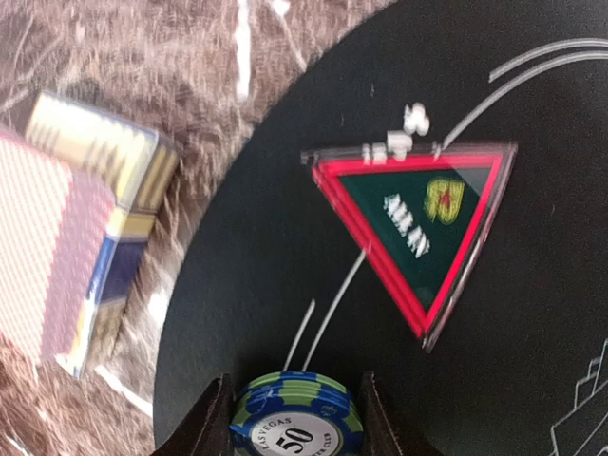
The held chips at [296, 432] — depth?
I'd say 7.5 centimeters.

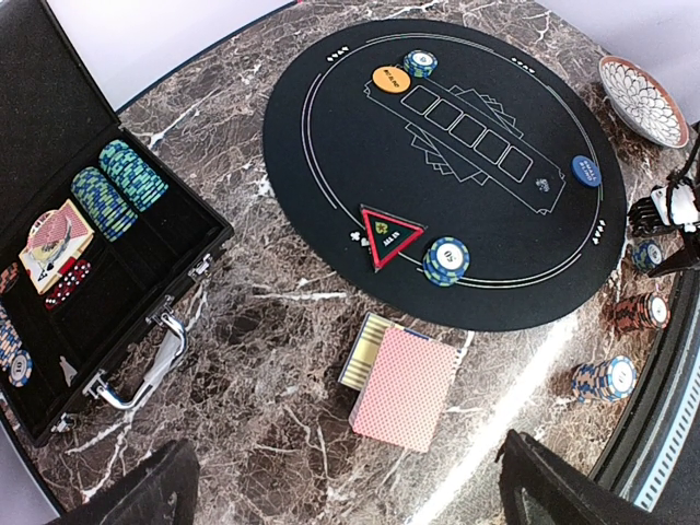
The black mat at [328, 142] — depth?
I'd say 40.1 centimeters.

